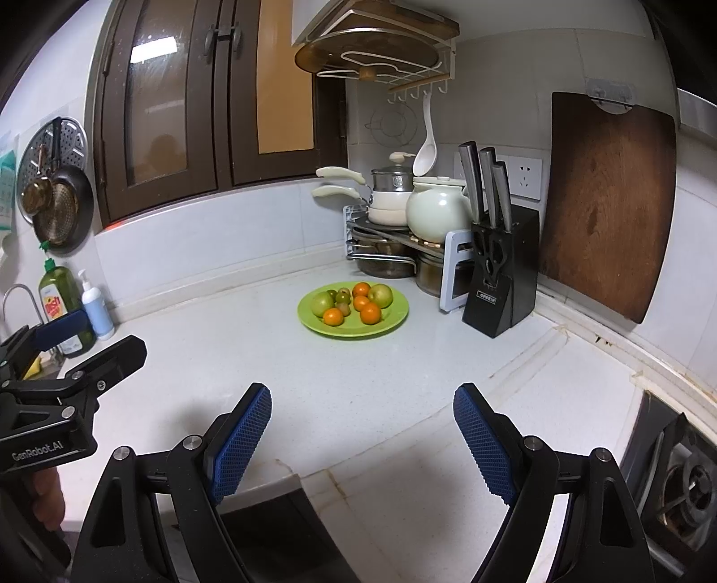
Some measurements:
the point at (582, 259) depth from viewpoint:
398 mm
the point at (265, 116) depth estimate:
609 mm
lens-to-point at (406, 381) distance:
390 mm
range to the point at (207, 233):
613 mm
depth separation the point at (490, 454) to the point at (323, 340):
405 mm
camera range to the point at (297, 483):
261 mm
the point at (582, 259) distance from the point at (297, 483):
588 mm
